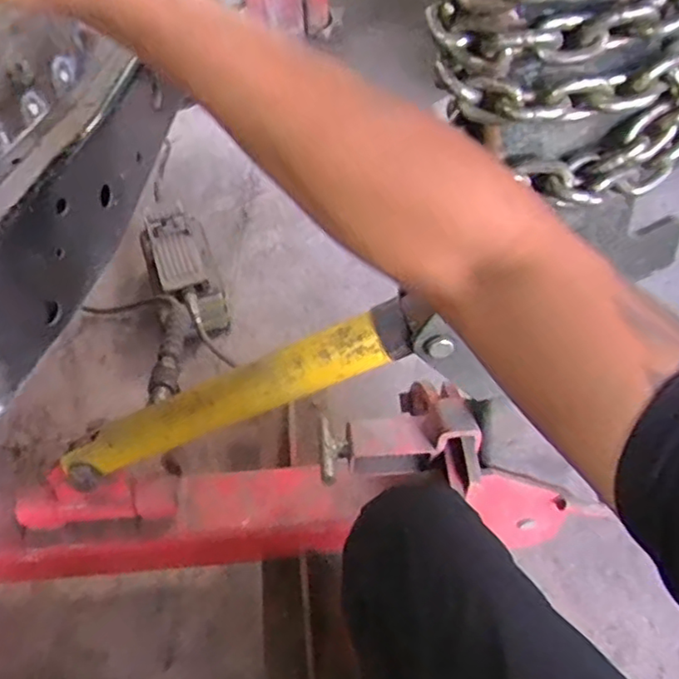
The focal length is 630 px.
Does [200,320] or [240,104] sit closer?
[240,104]

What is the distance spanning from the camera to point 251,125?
1.029ft

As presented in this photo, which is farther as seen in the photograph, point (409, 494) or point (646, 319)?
point (409, 494)

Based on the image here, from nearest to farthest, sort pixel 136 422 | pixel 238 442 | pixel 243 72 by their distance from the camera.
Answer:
1. pixel 243 72
2. pixel 136 422
3. pixel 238 442

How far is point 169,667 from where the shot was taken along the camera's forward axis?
2.837ft

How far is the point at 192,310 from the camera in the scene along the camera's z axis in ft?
3.693

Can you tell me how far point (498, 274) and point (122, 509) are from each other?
25.07 inches

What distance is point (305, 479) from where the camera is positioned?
2.740ft

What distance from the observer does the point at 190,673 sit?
858mm

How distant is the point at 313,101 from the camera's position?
0.298 metres

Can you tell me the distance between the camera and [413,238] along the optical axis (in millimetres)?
318

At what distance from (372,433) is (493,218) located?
46.4 centimetres

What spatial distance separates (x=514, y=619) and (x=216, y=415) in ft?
1.103

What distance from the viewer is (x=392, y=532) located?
0.525 metres

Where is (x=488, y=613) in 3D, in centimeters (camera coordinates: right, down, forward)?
(12.0, 22.1, 51.7)

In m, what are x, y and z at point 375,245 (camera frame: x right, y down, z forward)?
(0.019, -0.049, 0.330)

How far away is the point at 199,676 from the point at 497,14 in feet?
2.818

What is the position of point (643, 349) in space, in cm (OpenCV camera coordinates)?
(12.3, 0.4, 26.2)

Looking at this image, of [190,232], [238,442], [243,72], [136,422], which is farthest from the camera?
[190,232]

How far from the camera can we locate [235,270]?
1.362 metres

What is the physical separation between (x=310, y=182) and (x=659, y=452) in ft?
0.654

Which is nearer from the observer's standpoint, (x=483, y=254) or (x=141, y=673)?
(x=483, y=254)
